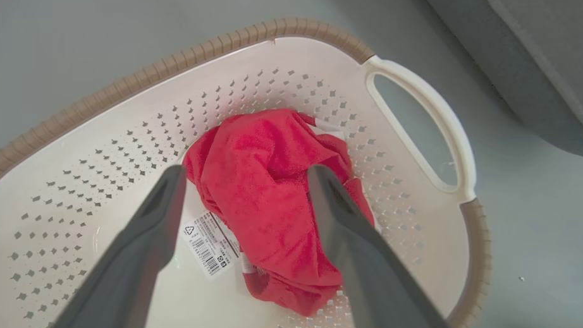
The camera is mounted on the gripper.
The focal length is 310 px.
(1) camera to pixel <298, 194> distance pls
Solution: Approximately 25 centimeters
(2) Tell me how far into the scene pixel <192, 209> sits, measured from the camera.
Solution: Approximately 30 centimeters
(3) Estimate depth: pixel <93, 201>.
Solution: Approximately 25 centimeters
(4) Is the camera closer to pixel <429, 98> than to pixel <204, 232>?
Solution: Yes
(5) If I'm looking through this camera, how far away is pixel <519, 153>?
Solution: Approximately 45 centimeters
